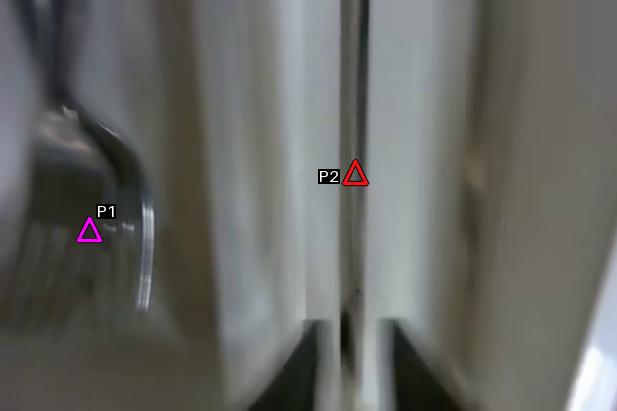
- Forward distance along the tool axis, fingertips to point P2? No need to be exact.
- about 2 inches
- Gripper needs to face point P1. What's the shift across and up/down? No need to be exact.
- 4 inches left and 0 inches up
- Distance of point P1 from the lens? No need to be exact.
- about 5 inches
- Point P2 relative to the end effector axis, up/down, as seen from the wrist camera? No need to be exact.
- 1 inch up
